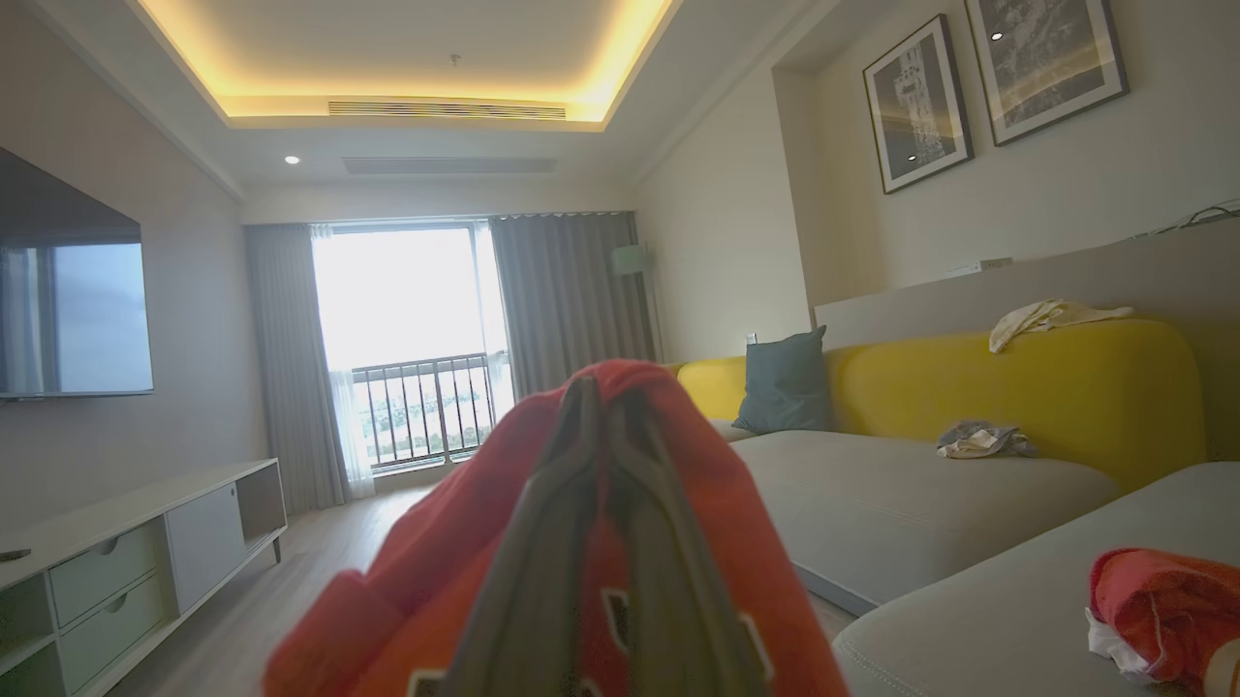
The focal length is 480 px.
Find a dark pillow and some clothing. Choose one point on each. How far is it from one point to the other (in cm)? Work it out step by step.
Dark pillow: at (786, 405), depth ≈ 187.9 cm
Clothing: at (1043, 316), depth ≈ 123.1 cm
Offset across the image ≈ 57.6 cm
Depth offset = 187.9 - 123.1 = 64.8 cm
Straight-line distance = √(offset across the image² + depth offset²) = √(57.6² + 64.8²) = 86.7 cm
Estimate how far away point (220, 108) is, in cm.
236.7
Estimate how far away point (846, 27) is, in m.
2.14
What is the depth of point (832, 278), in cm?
237.8
